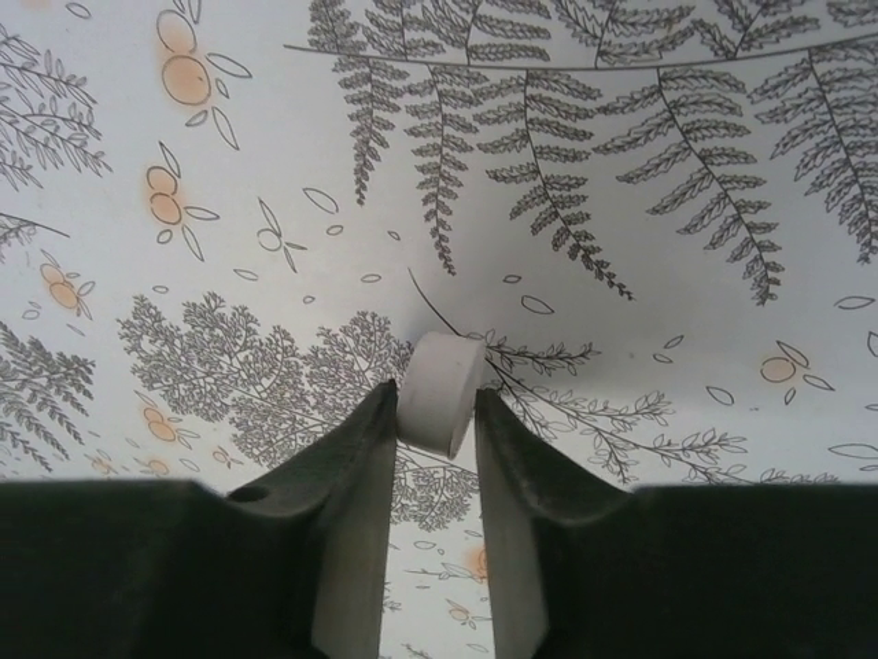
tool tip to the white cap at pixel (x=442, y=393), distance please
1.6 cm

